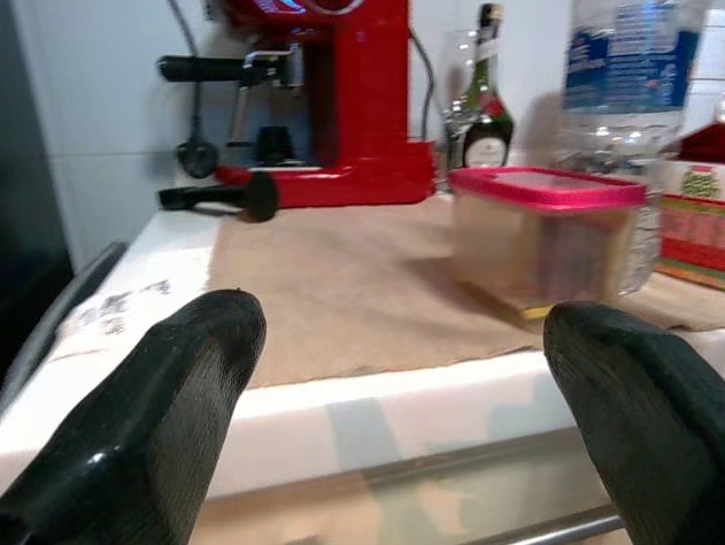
Compared with the spot at x=282, y=58, is the spot at x=445, y=102 closer to the camera?
A) Yes
B) No
B)
Can you tell how far the wine bottle near x=486, y=112 is from the camera?
A) 41.8 inches
B) 24.6 inches
C) 71.1 inches
B)
How far back is the spot at x=55, y=81 relative to the spot at x=608, y=263, as seen by the camera?
A) 13.9 inches
B) 6.4 inches
C) 9.4 inches
D) 4.3 inches
A)
what depth is the spot at x=517, y=403 at
A) 17.0 inches
B) 7.8 inches
C) 37.1 inches
B)
Roughly how far is the wine bottle near x=486, y=112 from the spot at x=394, y=225 in the actual scene?
A) 11.6 inches
B) 22.3 inches
A)
Can you tell how far the spot at x=394, y=225 is from the camera?
A) 16.9 inches
B) 29.5 inches
A)
